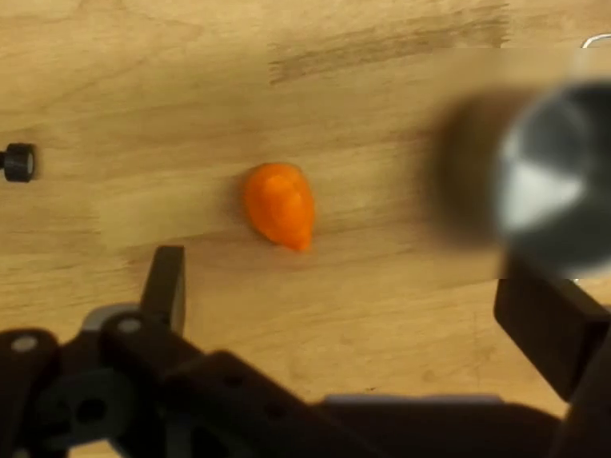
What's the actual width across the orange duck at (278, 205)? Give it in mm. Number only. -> 39
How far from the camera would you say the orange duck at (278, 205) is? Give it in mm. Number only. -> 302
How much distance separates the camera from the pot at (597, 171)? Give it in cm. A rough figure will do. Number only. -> 33
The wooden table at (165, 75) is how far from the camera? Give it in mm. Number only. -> 322
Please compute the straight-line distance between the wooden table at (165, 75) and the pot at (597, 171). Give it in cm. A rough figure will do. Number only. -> 25
